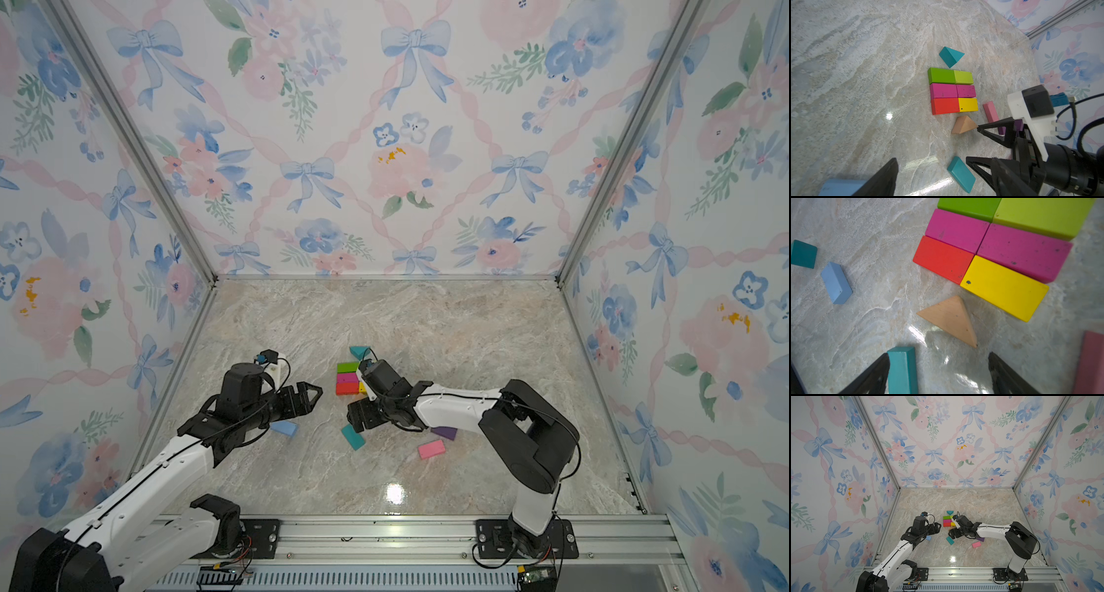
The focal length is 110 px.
Prompt: In end-effector terms, how much left/right and up/down until the tool tip points at the flat teal block near column 901, row 367?
Options: left 1.7 in and up 1.2 in | right 1.7 in and down 1.2 in | right 1.7 in and up 1.2 in | left 1.7 in and down 1.2 in
Response: left 1.7 in and down 1.2 in

Prompt: Is the gripper pointing at the tan wedge near column 950, row 320 tightly enough, meaning within 0.67 in?
Options: No | Yes
Response: No

Prompt: State the lateral offset of the light blue block near column 836, row 283 with respect to the gripper tips.
Options: right 6.2 in | left 6.2 in
Response: left 6.2 in

Prompt: Would the gripper still be short of the flat teal block near column 901, row 367 after advancing 1 in in the direction it points?
Options: No | Yes
Response: No

Prompt: How far is the tan wedge near column 950, row 320 in front of your fingers, counting only the direction they point?
Options: 0.4 in | 0.8 in | 1.6 in | 3.1 in
Response: 0.4 in

Prompt: How far does the camera sit from the light blue block near column 836, row 283?
Options: 4.3 in | 9.7 in | 6.5 in
Response: 6.5 in

Prompt: Find the gripper-frame vertical offset from the pointing axis to the light blue block near column 836, row 283.
Options: up 1.2 in | down 1.2 in
Response: up 1.2 in

